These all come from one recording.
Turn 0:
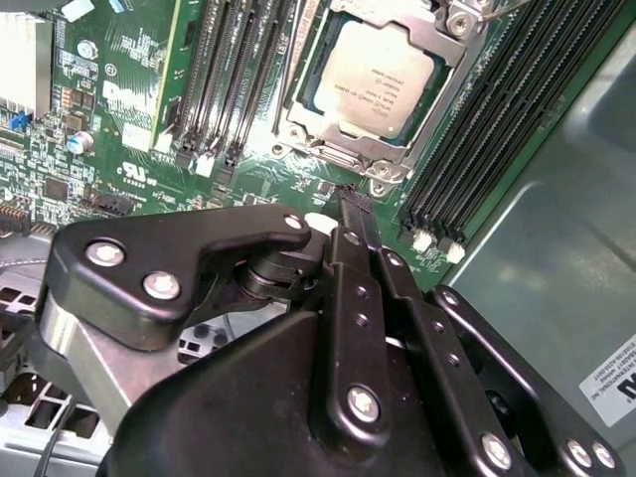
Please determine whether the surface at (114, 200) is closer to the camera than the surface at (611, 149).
No.
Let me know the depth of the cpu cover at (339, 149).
About 19.0 cm.
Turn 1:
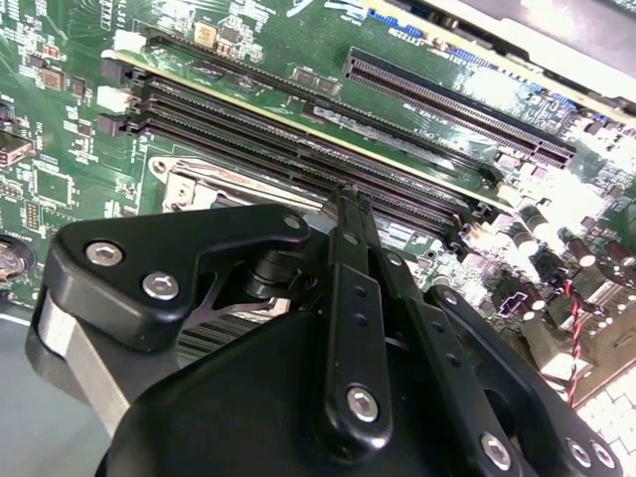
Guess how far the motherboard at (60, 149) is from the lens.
Close to 16.5 cm.
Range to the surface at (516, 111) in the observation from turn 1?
The depth is 14.4 cm.
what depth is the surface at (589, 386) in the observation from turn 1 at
17.4 cm from the camera.
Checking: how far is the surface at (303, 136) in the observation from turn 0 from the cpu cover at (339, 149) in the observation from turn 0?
My estimate is 1.8 cm.
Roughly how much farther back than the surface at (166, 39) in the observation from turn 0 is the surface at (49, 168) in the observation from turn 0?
Around 3.3 cm, I think.
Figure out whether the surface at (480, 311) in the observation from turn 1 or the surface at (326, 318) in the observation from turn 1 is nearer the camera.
The surface at (326, 318) in the observation from turn 1, it seems.
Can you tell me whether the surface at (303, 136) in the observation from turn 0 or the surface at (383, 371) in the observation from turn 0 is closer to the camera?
Going with the surface at (383, 371) in the observation from turn 0.
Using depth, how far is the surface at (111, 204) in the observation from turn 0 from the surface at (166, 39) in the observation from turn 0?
Around 8.7 cm.
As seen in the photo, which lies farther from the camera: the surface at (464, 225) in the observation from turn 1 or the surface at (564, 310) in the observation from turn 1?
The farther one is the surface at (564, 310) in the observation from turn 1.
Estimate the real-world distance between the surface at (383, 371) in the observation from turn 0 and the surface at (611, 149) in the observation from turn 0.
Roughly 14.9 cm in a straight line.
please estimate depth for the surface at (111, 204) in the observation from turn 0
Somewhere near 20.3 cm.
